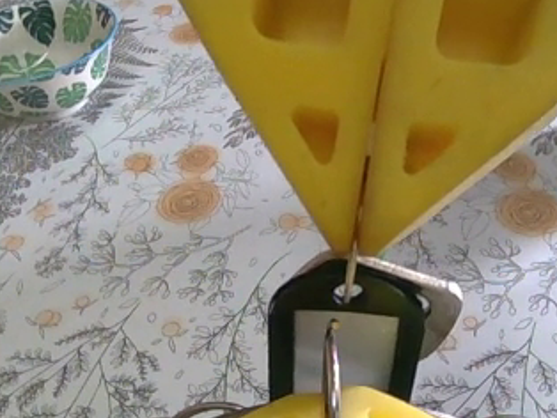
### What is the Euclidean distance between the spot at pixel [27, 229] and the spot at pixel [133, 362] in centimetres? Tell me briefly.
Around 12.9 centimeters, point to point.

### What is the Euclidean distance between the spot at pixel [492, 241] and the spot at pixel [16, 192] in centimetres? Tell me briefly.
Around 29.6 centimeters, point to point.

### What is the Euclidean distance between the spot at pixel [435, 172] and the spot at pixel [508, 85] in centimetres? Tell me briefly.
Around 1.2 centimeters, point to point.

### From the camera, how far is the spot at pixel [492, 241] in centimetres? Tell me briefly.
About 37.6 centimeters.

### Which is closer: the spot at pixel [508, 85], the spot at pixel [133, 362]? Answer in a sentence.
The closer one is the spot at pixel [508, 85].

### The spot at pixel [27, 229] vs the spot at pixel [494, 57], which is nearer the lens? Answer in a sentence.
The spot at pixel [494, 57] is nearer.

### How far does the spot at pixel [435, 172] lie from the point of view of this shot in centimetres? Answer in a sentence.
The spot at pixel [435, 172] sits about 7.4 centimeters away.

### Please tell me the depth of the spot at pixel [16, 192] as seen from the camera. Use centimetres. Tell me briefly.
Close to 45.2 centimeters.

